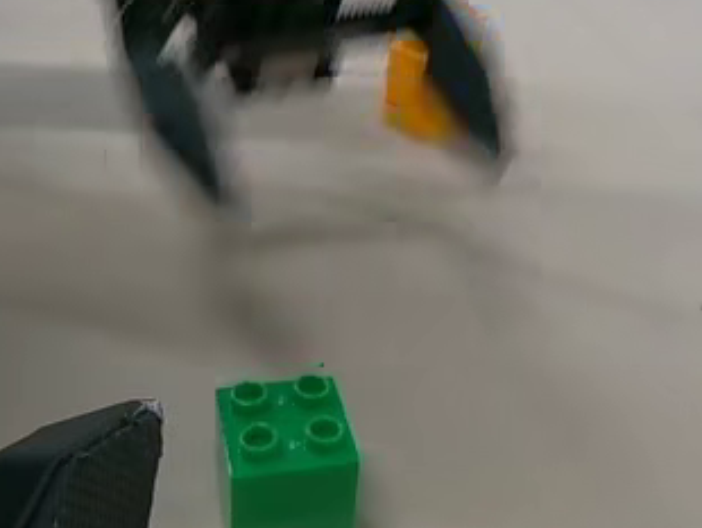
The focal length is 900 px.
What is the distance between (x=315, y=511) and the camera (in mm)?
208

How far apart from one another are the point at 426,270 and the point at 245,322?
73mm

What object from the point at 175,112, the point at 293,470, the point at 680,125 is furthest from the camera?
the point at 680,125

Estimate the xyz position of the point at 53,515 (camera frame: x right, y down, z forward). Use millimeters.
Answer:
(-24, 20, 71)

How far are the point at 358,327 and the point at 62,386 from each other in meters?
0.094

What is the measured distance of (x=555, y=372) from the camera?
28.7 cm

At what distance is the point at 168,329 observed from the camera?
11.31 inches

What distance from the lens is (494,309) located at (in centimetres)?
31.3

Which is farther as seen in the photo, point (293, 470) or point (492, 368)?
point (492, 368)

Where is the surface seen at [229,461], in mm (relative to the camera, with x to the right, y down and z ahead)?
(-27, 44, 200)

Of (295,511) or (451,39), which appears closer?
(295,511)

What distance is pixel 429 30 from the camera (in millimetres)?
311

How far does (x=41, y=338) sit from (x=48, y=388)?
0.024 meters

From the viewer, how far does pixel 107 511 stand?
0.083 m

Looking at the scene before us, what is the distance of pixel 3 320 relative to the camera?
28.6 cm

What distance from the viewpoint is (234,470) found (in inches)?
7.80

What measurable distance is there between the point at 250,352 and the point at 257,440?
0.078m

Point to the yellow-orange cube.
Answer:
[411, 82]
